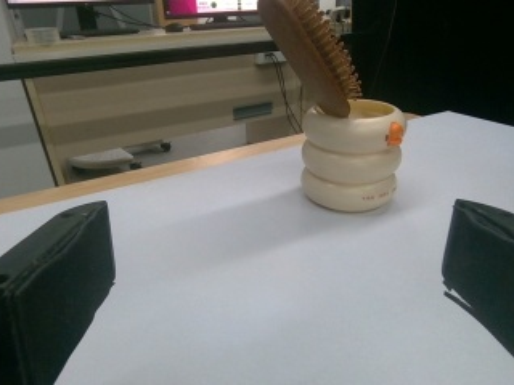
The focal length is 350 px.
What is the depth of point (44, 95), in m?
1.259
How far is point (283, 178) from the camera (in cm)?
44.7
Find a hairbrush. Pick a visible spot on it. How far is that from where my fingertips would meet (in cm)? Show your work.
Where the fingertips would meet: at (269, 215), depth ≈ 11.4 cm
Hairbrush: at (297, 26), depth ≈ 27.4 cm
Ahead = object depth - fingertip depth = 27.4 - 11.4 = 16.0 cm
Right of the fingertips ≈ 3.6 cm
Down from the fingertips ≈ -13.9 cm
Total distance = sqrt(ahead^2 + right^2 + down^2) = sqrt(16.0^2 + 3.6^2 + (-13.9)^2) = 21.5 cm
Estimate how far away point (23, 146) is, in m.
1.272
